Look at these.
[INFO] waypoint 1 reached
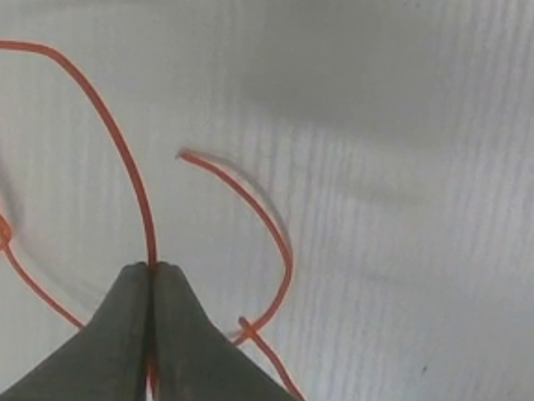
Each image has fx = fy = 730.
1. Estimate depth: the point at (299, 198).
208 mm
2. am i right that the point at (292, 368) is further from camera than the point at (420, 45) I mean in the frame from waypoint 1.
yes
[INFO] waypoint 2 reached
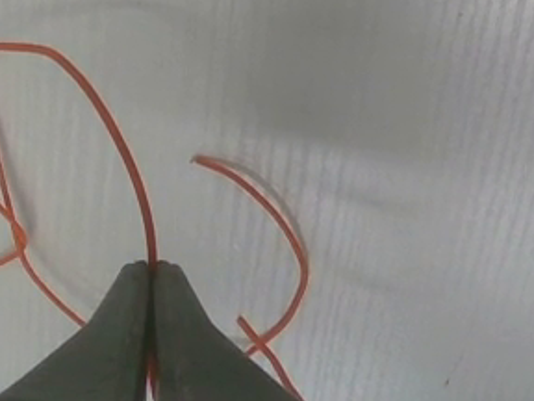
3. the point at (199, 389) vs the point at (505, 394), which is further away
the point at (505, 394)
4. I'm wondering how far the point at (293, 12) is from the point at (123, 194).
73 mm
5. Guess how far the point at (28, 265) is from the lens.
228 mm
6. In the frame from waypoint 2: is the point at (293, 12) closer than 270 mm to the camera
yes
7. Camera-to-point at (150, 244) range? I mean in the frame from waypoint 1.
220 mm
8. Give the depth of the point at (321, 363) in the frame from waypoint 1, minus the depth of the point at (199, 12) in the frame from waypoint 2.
37 mm
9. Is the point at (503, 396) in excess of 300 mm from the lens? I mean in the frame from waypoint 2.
no
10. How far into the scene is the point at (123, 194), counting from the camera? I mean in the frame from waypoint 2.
214 mm
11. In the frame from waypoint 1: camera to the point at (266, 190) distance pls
209 mm
